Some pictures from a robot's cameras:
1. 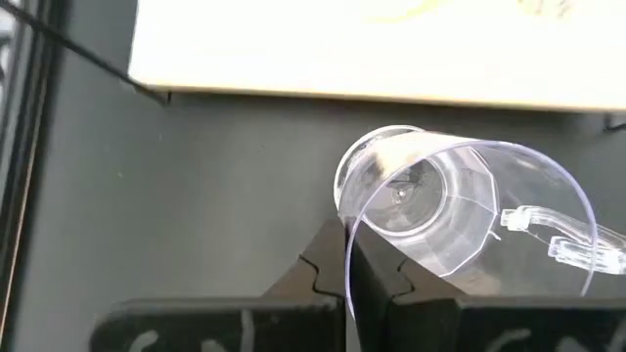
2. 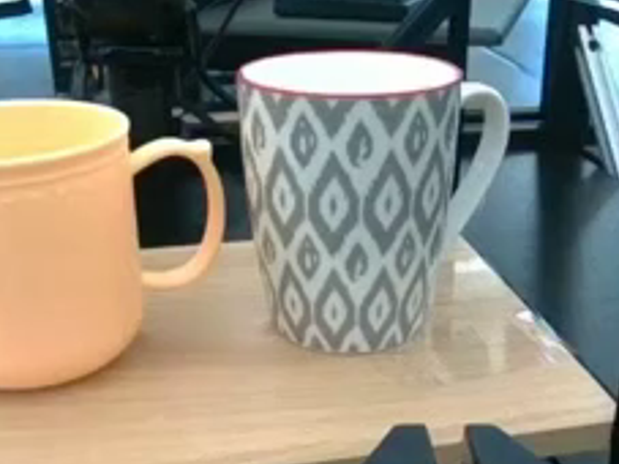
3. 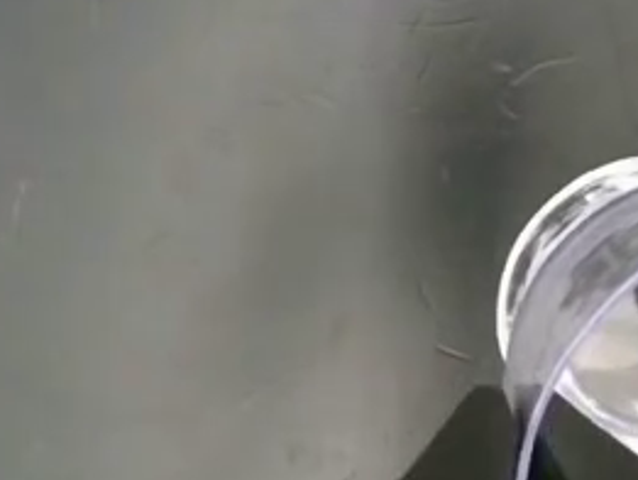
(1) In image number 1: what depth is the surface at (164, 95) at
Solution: Depth: 29.5 cm.
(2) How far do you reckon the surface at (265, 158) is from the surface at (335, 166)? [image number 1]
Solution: ~6.3 cm
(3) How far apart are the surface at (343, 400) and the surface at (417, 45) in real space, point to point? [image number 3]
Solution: Around 8.0 cm.
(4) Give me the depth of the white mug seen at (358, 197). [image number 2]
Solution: The depth is 31.7 cm.
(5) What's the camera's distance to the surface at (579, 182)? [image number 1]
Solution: Around 26.8 cm.
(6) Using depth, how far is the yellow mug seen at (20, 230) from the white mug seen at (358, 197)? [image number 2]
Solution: Around 11.5 cm.
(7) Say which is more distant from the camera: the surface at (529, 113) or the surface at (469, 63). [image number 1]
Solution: Probably the surface at (529, 113).
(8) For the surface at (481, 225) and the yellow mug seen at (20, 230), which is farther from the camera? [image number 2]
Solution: The surface at (481, 225) is the more distant one.
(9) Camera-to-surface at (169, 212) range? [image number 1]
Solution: It's 28.3 cm away.
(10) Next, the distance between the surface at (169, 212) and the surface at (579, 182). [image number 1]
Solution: roughly 35.8 cm
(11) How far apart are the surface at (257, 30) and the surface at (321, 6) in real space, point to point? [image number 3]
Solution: It's about 1.4 cm.
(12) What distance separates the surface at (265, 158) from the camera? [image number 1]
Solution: The camera is 28.8 cm from the surface at (265, 158).
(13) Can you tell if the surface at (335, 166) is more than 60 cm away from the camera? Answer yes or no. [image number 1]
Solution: no
